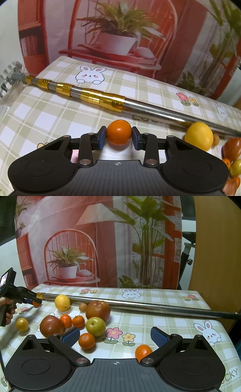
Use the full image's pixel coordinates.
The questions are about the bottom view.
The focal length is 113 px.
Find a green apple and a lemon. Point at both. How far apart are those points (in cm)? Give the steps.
Green apple: at (96, 326), depth ≈ 24.6 cm
Lemon: at (62, 302), depth ≈ 33.6 cm
Gap across the image ≈ 13.7 cm
Depth gap = 33.6 - 24.6 = 9.0 cm
Straight-line distance = √(gap across the image² + depth gap²) = √(13.7² + 9.0²) = 16.4 cm
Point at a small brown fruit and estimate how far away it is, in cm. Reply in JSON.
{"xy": [83, 307], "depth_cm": 34.8}
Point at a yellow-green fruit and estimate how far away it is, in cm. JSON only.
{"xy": [22, 324], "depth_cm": 24.9}
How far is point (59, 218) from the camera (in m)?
0.493
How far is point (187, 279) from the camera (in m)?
0.825
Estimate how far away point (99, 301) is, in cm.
29.8
